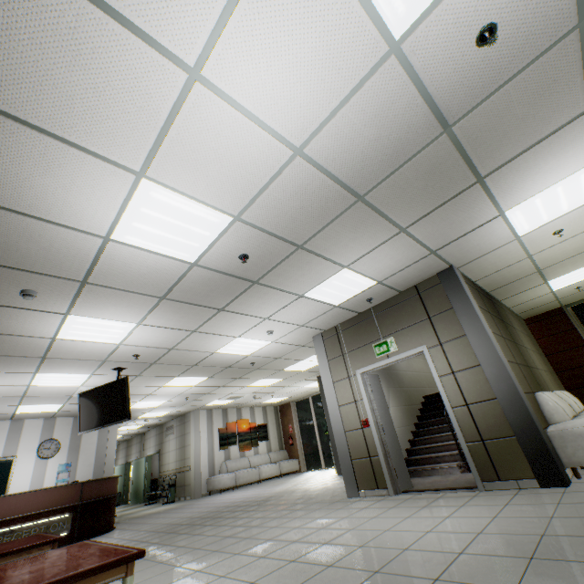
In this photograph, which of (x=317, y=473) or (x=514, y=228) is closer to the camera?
(x=514, y=228)

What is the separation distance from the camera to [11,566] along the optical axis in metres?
2.42

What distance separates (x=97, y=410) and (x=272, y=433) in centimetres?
1069

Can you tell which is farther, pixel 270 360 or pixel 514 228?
pixel 270 360

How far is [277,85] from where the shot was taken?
2141 millimetres

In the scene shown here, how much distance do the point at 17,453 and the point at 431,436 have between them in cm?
1188

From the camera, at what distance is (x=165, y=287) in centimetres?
418

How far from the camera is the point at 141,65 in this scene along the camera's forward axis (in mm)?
1899

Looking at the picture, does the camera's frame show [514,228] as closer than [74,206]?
No

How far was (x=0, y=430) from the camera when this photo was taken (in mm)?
8805

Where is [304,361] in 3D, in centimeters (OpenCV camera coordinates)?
(38, 216, 905)

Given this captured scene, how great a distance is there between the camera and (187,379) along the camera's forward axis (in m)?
8.48

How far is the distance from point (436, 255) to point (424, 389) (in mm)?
6370

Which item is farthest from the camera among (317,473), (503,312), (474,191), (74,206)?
(317,473)

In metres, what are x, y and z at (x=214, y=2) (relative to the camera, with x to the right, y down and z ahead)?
(-0.45, -1.69, 1.70)

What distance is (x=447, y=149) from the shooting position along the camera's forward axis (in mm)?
2912

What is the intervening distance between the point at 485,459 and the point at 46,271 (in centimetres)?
634

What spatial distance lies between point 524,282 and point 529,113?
4923 millimetres

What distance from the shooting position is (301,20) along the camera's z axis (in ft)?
6.04

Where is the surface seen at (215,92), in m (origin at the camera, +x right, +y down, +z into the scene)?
(-0.55, -1.45, 2.12)

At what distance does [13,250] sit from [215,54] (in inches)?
115

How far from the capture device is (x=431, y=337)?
5133mm

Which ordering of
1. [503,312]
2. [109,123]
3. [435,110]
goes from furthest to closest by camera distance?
1. [503,312]
2. [435,110]
3. [109,123]
